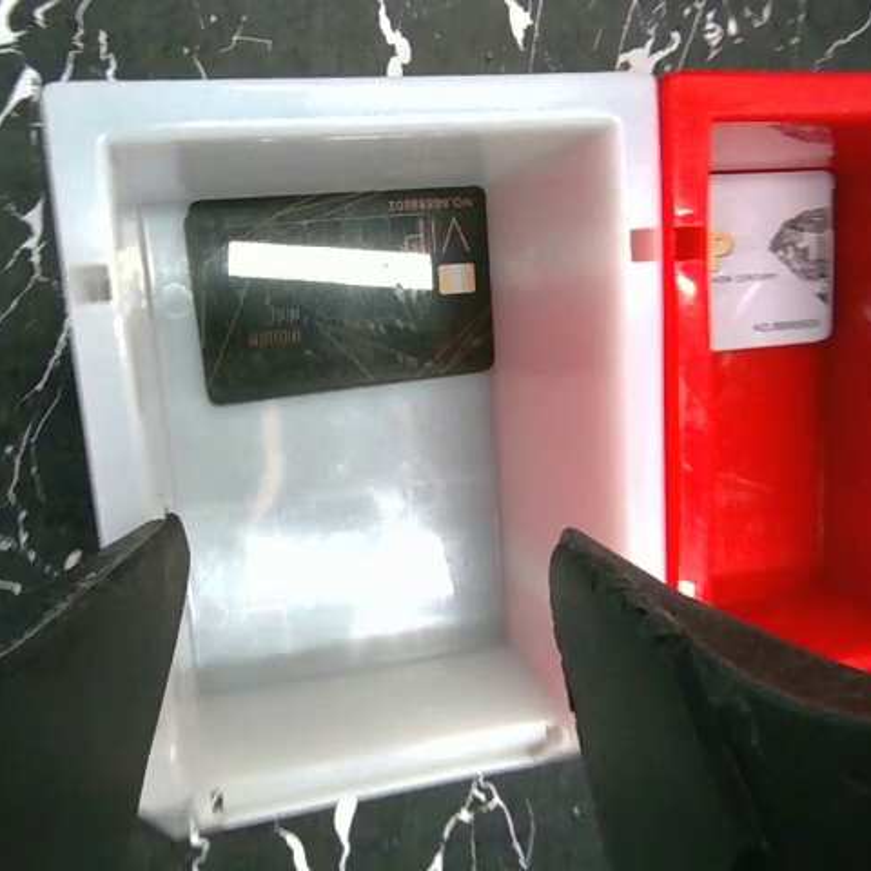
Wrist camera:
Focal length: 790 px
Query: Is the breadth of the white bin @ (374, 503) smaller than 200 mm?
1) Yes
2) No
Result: 1
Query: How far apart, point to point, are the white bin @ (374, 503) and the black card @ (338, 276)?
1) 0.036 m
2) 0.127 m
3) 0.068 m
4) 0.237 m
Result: 3
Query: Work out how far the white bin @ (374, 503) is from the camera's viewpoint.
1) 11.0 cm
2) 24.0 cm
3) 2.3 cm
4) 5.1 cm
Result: 2
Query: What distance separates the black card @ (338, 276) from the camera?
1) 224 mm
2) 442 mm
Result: 1
